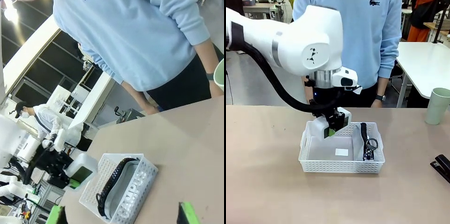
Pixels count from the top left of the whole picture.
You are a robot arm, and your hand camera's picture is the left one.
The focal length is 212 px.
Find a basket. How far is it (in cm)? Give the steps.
Position in the image: (125, 191)
Endpoints: (101, 220), (136, 154)
Apparent size = sqrt((136 - 101)**2 + (220 - 154)**2) = 75 px
Real size ~ 21.3 cm
Distance from the camera = focal length * real size / apparent size = 212 * 21.3 / 75 = 60.2 cm
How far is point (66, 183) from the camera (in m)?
0.620
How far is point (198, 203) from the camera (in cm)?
41.5
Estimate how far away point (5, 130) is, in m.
0.565
